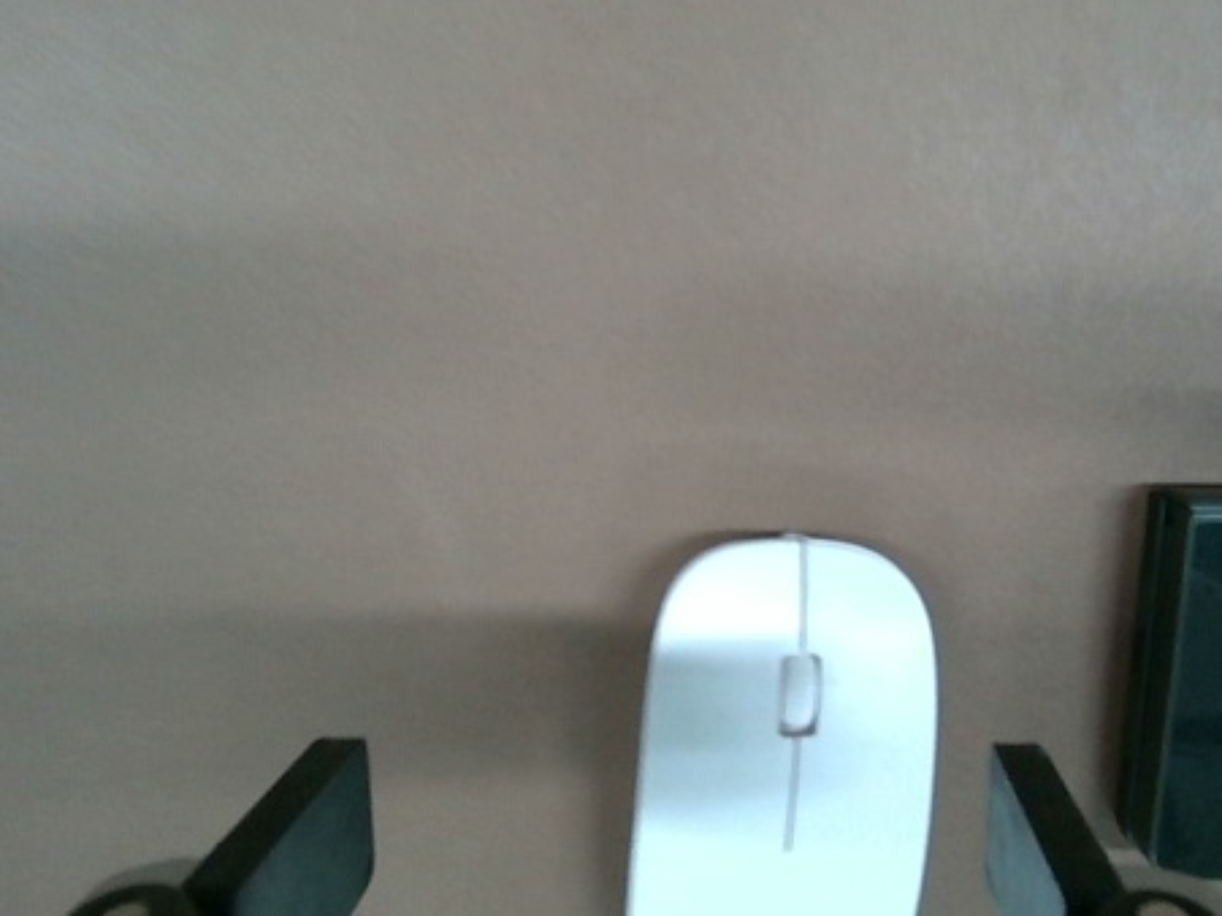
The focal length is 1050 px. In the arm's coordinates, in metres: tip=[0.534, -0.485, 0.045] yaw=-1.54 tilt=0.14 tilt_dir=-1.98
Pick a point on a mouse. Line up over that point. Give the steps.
Mouse: pixel (784, 819)
Spot straight below the gripper: (670, 736)
Error right in the picture ≈ 0.019 m
Error up in the picture ≈ -0.017 m
Picture right, in the arm's axes = (cos(yaw), sin(yaw)) = (cos(-1.54), sin(-1.54)) = (0.031, -1.000)
Picture up, in the arm's axes = (-sin(yaw), cos(yaw)) = (1.000, 0.031)
Move = error right × picture right + error up × picture up = 0.019 × (0.031, -1.000) + (-0.017) × (1.000, 0.031) = (-0.016, -0.020) m
Target = tip + move = (0.534, -0.485) + (-0.016, -0.020) = (0.518, -0.505) m
Length of the move = √((-0.016)² + (-0.020)²) = 0.026 m
Lined up already (within 0.02 m)? 0.026 ≥ 0.02, so no
